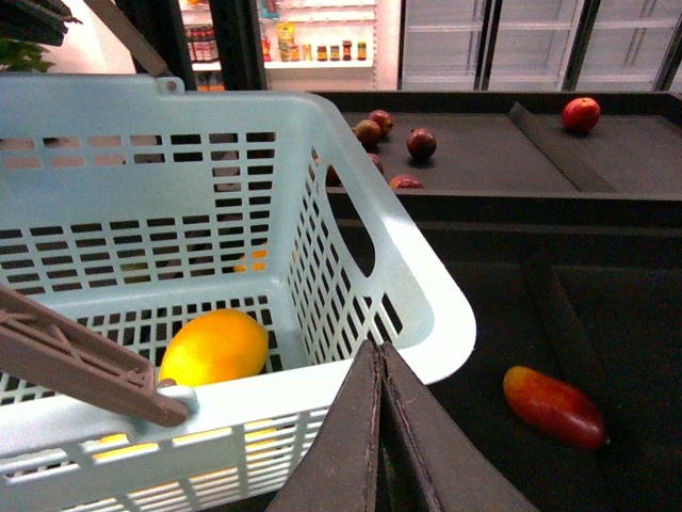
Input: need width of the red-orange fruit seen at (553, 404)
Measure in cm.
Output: 6.5 cm
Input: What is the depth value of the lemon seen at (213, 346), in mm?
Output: 307 mm
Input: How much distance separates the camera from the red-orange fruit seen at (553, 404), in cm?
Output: 48.9 cm
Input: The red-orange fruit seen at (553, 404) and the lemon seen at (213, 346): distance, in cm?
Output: 39.8 cm
